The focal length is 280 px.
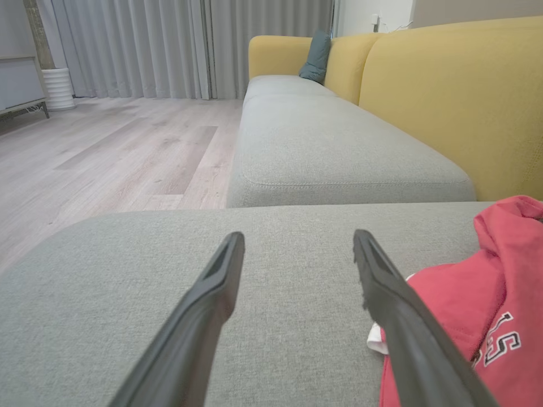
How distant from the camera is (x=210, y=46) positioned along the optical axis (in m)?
3.30

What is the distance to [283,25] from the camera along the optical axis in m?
3.23

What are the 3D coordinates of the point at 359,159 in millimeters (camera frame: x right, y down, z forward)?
(200, -99, 614)

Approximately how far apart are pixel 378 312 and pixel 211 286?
4.9 cm

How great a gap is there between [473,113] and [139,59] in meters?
3.64

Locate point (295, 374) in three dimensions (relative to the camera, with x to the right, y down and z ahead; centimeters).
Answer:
(1.6, 11.5, 17.8)

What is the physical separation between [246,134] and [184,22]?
305.2 centimetres

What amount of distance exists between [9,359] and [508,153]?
82.1 cm

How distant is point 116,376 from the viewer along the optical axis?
0.609 feet

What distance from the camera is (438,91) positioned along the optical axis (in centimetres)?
79.6

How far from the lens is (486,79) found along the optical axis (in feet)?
2.02

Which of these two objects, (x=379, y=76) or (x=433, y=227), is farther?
(x=379, y=76)

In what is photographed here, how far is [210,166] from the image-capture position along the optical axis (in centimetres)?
155.0

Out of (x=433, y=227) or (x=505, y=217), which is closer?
(x=505, y=217)

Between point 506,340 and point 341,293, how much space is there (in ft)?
0.40

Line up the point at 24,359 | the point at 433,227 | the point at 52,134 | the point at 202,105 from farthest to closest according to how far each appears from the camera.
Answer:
the point at 202,105 → the point at 52,134 → the point at 433,227 → the point at 24,359

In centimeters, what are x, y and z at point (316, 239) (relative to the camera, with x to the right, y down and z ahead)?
(5.2, 4.2, 31.6)

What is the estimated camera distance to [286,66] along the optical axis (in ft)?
8.37

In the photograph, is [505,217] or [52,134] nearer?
[505,217]

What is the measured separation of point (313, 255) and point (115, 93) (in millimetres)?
3976

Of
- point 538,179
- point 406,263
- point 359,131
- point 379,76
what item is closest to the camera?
point 406,263

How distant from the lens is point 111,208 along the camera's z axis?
1.14m

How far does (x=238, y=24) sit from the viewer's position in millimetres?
3213
